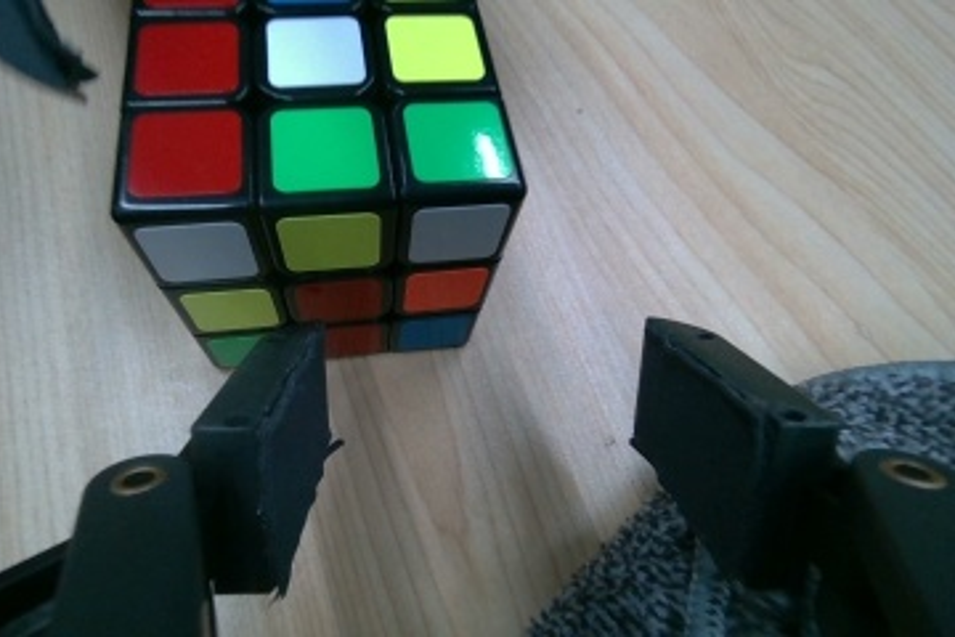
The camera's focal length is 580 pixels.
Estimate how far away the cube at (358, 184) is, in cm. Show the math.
Actual size ≈ 5.3 cm
Opposite edges: (118, 184), (523, 184)
Size in pixels = 523 - 118 = 405 px
Depth = focal length * actual size / size in pixels = 580 * 5.3 / 405 = 7.6 cm
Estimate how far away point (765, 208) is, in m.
0.16
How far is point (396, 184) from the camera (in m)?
0.09
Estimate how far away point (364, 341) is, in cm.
12.2
